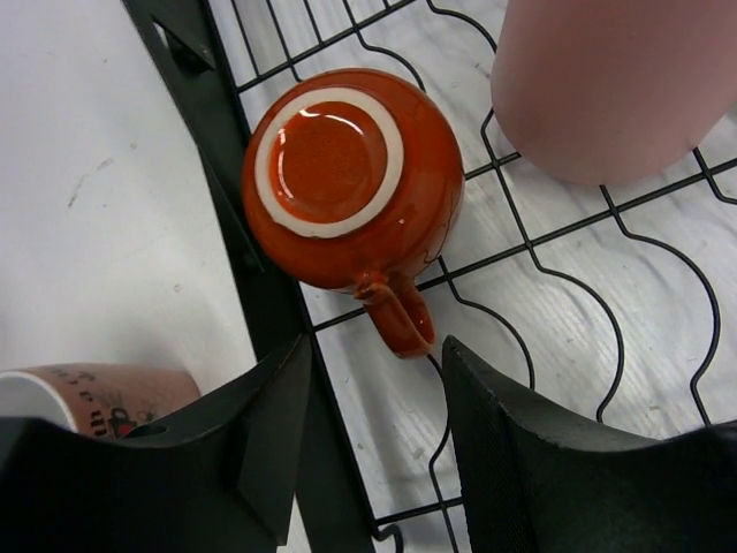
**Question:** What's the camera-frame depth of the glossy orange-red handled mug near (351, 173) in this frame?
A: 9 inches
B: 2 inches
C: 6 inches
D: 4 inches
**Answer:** C

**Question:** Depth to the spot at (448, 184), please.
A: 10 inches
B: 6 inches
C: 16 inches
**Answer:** B

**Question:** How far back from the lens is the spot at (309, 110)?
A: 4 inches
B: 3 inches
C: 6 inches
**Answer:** C

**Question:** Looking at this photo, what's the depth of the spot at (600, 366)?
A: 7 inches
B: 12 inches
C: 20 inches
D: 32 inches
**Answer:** A

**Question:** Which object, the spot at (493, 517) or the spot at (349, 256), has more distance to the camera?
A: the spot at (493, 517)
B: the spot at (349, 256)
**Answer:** B

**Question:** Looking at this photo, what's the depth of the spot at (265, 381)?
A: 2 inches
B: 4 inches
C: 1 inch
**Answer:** B

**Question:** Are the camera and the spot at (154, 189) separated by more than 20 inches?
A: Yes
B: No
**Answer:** B

